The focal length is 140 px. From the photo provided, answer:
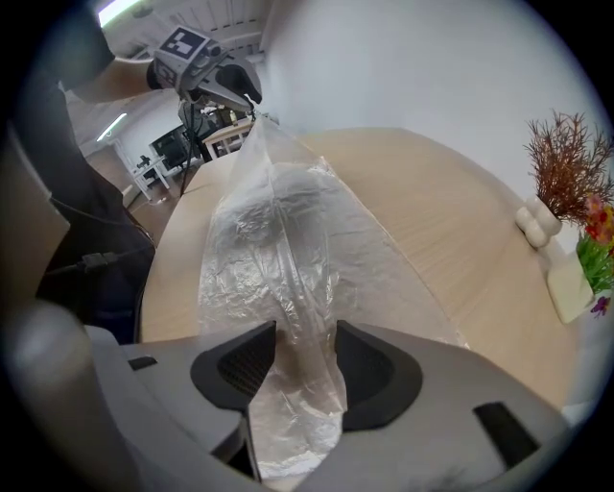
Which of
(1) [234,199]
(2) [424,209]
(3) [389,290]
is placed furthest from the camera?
(1) [234,199]

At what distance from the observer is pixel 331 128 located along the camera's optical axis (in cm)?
134.1

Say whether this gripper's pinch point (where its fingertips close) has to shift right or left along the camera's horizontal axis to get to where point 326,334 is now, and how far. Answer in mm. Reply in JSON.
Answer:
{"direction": "right", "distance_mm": 21}

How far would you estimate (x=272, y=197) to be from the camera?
0.206 meters

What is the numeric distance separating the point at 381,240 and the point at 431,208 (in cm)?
12.1

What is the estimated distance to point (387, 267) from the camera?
132 mm

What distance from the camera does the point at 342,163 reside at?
0.923 feet

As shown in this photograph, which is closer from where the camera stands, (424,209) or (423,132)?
(424,209)

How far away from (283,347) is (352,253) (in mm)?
108

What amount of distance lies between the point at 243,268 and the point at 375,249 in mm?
144

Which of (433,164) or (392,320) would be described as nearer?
(392,320)

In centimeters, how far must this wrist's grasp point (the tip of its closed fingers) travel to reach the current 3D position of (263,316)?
4.1

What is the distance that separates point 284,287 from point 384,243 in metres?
0.115

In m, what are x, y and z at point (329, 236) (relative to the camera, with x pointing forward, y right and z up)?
(0.162, 0.023, 0.012)

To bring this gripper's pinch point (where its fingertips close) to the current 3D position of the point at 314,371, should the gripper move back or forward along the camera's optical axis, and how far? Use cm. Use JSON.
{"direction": "back", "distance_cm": 1.9}

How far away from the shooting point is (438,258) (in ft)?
0.422

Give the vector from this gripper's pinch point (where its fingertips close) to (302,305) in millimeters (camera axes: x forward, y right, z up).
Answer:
(13, 2, 4)

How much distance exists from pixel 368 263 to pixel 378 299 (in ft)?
0.119

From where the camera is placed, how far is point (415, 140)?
0.425 meters

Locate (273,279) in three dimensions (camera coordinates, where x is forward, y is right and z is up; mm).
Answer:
(137, -34, -31)

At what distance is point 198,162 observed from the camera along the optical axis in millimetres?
2877

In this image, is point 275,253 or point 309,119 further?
point 309,119

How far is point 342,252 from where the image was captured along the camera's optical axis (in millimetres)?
148

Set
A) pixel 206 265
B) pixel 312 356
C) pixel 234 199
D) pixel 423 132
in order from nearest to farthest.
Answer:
pixel 312 356 → pixel 206 265 → pixel 234 199 → pixel 423 132

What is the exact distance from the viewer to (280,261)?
14.8 cm

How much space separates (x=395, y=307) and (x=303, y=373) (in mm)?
91

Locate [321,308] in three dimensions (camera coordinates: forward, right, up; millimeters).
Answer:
(116, 11, -51)
